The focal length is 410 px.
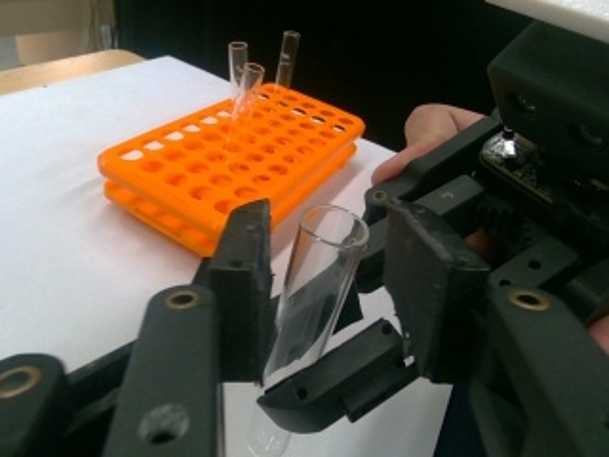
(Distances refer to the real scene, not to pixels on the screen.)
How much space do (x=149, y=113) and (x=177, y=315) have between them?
0.43m

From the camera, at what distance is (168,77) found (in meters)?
0.53

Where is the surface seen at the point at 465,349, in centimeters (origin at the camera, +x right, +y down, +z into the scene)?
(3.0, 2.3, 7.9)

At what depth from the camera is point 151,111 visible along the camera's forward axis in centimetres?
45.6

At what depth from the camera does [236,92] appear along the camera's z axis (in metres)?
0.36

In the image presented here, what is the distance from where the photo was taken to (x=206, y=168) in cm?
30.9

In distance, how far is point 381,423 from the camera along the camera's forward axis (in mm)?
234

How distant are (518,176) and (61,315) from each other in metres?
0.25

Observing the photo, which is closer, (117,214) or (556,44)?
(556,44)

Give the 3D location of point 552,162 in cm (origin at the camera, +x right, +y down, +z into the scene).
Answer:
(7.3, -1.9, 12.4)

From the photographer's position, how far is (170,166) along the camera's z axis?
0.30m

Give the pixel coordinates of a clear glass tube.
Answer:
[316, 280]

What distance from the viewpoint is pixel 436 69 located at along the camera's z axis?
959 millimetres

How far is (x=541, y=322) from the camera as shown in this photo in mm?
66

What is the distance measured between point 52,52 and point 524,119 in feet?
7.23

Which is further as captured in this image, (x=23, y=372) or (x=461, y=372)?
(x=461, y=372)

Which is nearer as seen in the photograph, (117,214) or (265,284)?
(265,284)

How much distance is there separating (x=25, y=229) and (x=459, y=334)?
308 mm
